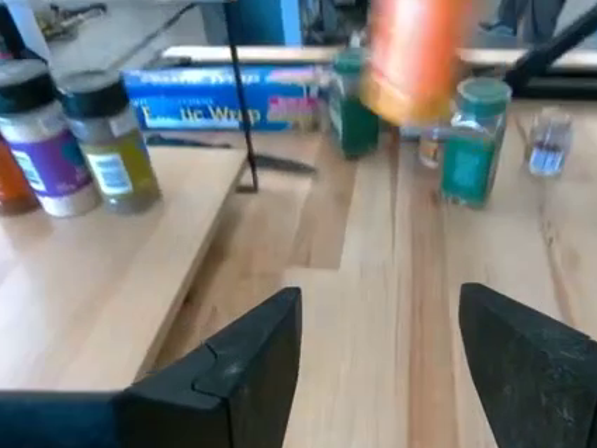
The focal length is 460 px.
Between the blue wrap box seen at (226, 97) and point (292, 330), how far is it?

around 495 mm

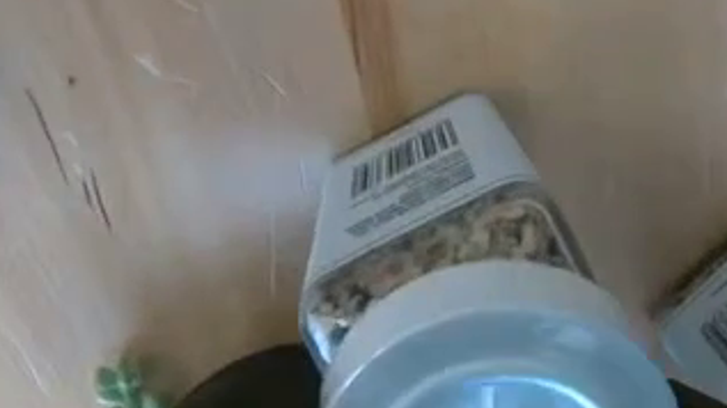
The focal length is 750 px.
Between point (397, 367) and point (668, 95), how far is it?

around 128 mm

